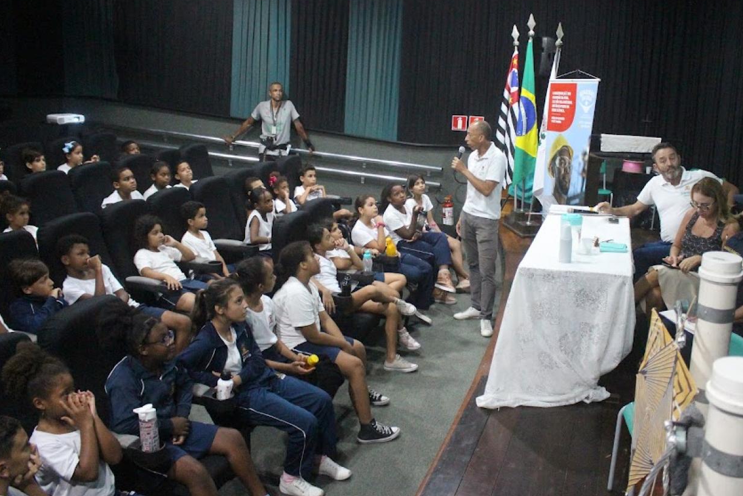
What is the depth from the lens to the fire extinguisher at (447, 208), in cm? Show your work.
Edges: (448, 195), (448, 226)
Actual span across the line of sight ≈ 27.4 cm
Span in the image = 226 - 195 = 31 px
Focal length ≈ 730 px
Depth = focal length × actual span / span in the image = 730 × 27.4 / 31 = 645.2 cm
